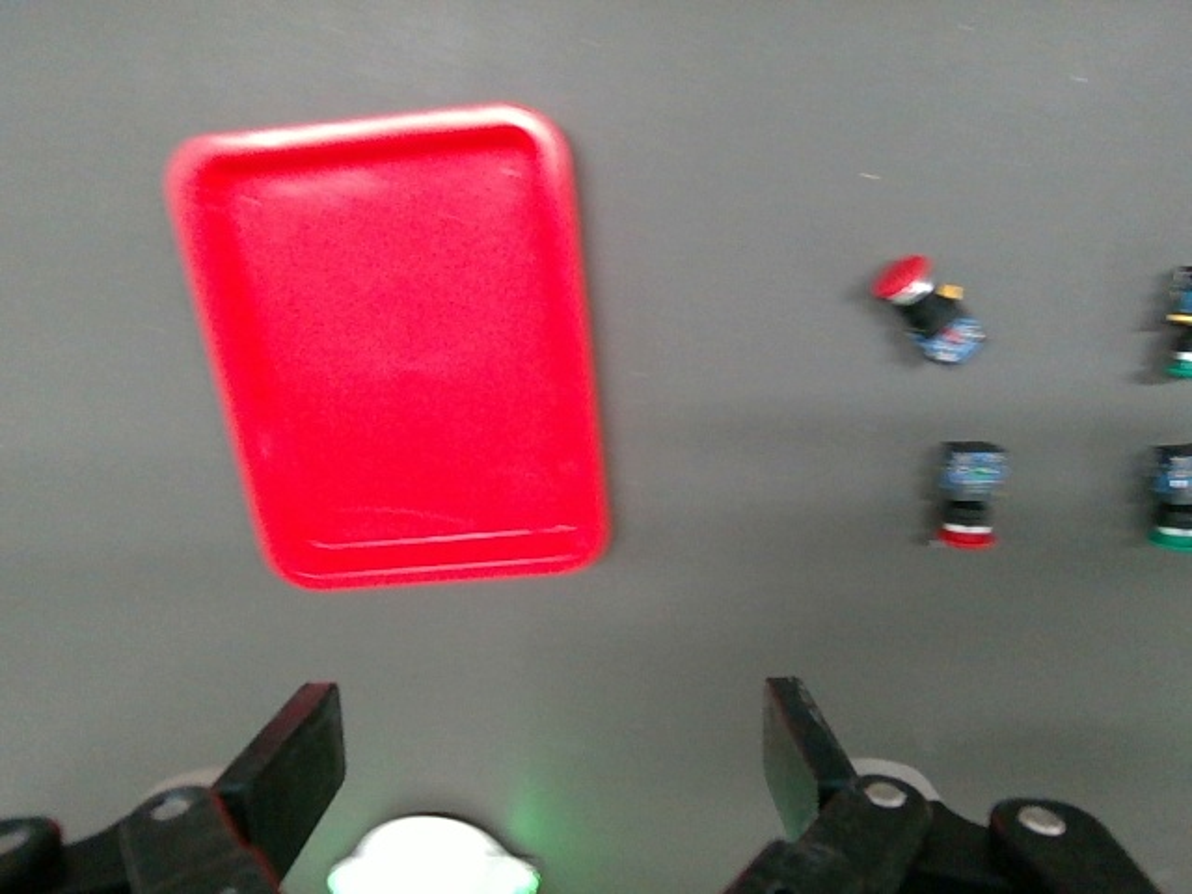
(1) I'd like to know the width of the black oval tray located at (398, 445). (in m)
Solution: Can't see any black oval tray
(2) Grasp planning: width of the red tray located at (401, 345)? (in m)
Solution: 0.273 m
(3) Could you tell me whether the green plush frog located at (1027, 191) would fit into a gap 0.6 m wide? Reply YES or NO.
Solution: Green plush frog not found
